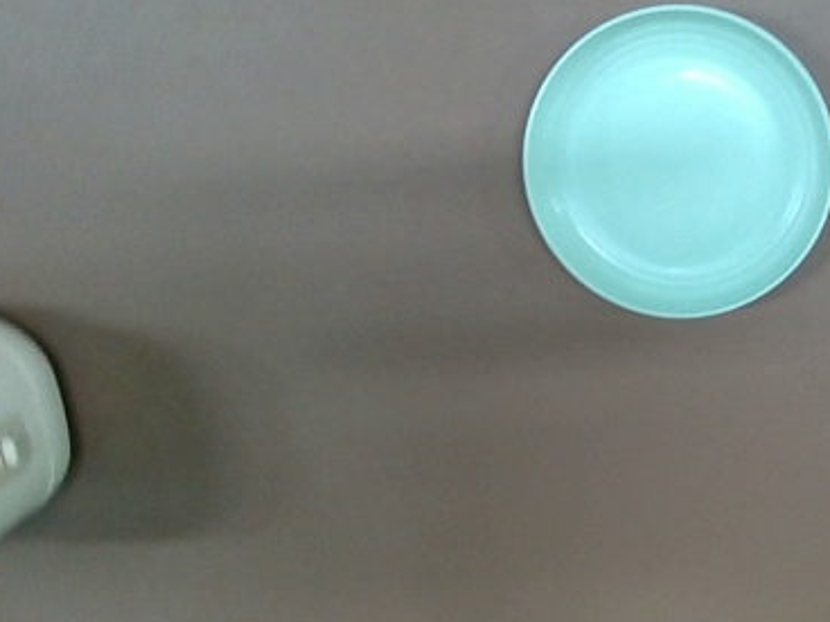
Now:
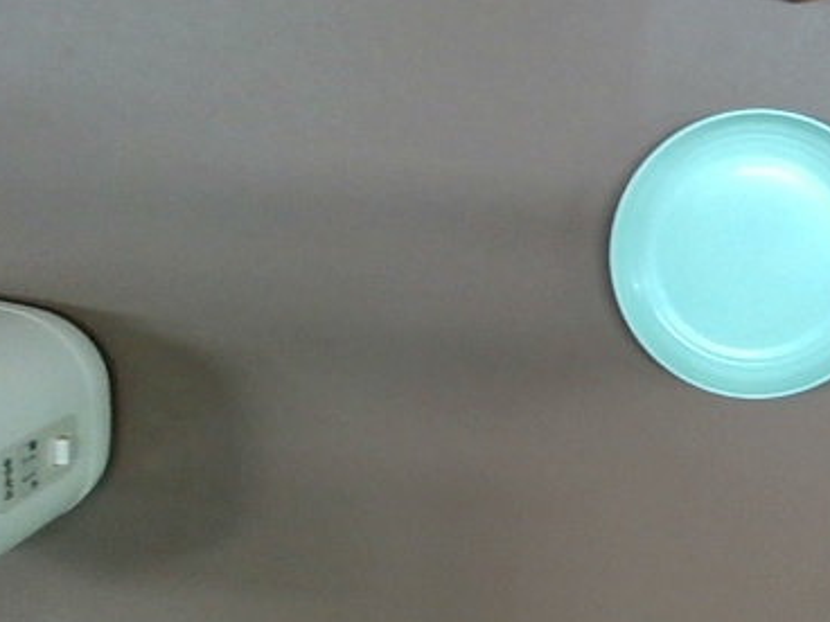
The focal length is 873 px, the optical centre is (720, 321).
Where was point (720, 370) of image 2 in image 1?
[661, 292]
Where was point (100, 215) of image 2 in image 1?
[13, 211]
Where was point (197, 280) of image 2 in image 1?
[123, 265]
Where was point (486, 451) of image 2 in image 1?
[440, 403]
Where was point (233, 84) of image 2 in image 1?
[115, 57]
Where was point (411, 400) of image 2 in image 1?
[357, 360]
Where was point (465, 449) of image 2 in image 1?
[420, 403]
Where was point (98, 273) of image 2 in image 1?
[24, 271]
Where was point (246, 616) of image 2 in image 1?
[240, 590]
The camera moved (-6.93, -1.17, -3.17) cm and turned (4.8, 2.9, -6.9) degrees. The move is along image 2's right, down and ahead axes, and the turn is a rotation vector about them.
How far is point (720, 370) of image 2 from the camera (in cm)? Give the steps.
Same point in image 1: (661, 292)
Lens distortion: small
Corrected for the turn = (661, 292) rotated by (-4.8, -2.9, 6.9) degrees = (616, 355)
Disparity in x = 616 - 720 = -104 px
Pixels from centre = 616 - 720 = -104 px
Depth = (focal length * move right - pixels from centre * move ahead) / disparity = (873 * (-6.93) - (-104) * (-3.17)) / (-104) = (-6049.89 - 329.68) / (-104) = -6379.57 / (-104) = 61.3 cm
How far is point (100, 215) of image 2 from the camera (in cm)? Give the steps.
Same point in image 1: (13, 211)
Lens distortion: too large to triangulate
Depth: about 60.2 cm
